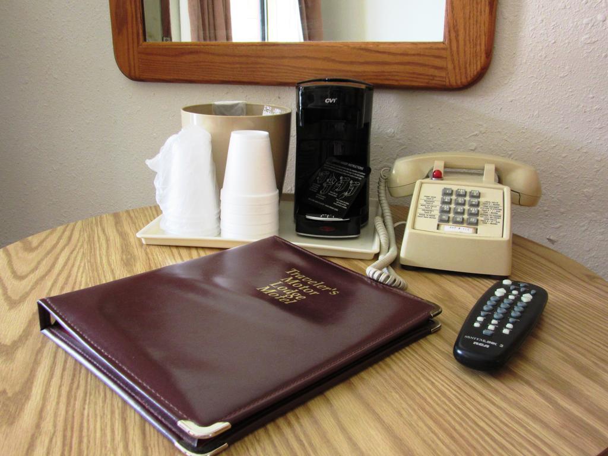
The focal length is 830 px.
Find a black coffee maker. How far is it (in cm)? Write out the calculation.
Pixel: (326, 140)
Opposite edges: (326, 236), (335, 79)
Size in pixels = √((335 - 326)² + (236 - 79)²) = 157 px
True size ≈ 25.4 cm
Distance from the camera = focal length · true size / size in pixels = 830 · 25.4 / 157 = 134.3 cm
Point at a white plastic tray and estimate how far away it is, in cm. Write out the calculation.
Pixel: (285, 232)
Opposite edges: (137, 234), (378, 239)
Size in pixels = √((378 - 137)² + (239 - 234)²) = 241 px
True size ≈ 38.0 cm
Distance from the camera = focal length · true size / size in pixels = 830 · 38.0 / 241 = 130.9 cm
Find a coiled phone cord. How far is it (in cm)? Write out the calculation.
Pixel: (386, 242)
Opposite edges: (382, 170), (387, 284)
Size in pixels = √((387 - 382)² + (284 - 170)²) = 114 px
True size ≈ 17.5 cm
Distance from the camera = focal length · true size / size in pixels = 830 · 17.5 / 114 = 127.4 cm
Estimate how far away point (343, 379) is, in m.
0.976
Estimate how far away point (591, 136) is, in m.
1.428
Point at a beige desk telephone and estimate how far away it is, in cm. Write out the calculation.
Pixel: (459, 210)
Opposite edges: (376, 226), (540, 193)
Size in pixels = √((540 - 376)² + (226 - 193)²) = 167 px
True size ≈ 25.4 cm
Distance from the camera = focal length · true size / size in pixels = 830 · 25.4 / 167 = 126.2 cm
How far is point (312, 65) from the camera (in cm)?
151.7
